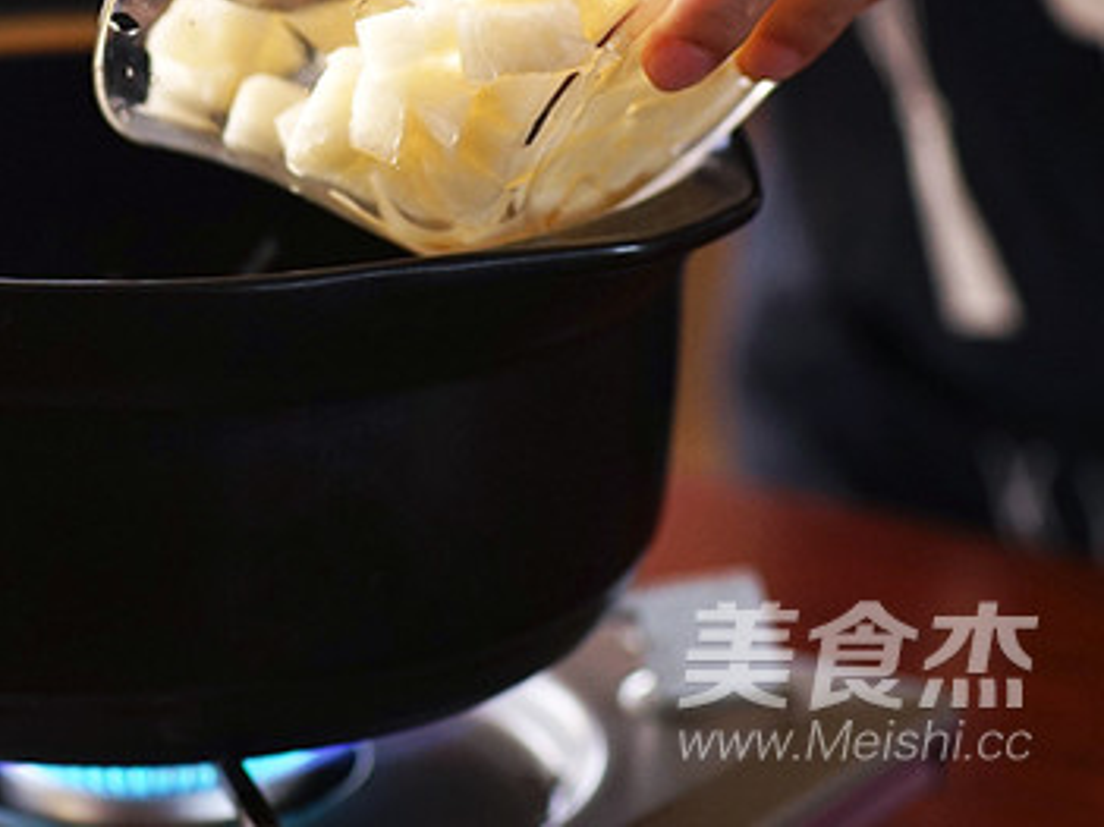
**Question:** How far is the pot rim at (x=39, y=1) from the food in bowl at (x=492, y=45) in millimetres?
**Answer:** approximately 212 mm

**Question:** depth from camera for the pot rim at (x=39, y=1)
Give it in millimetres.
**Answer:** approximately 897 mm

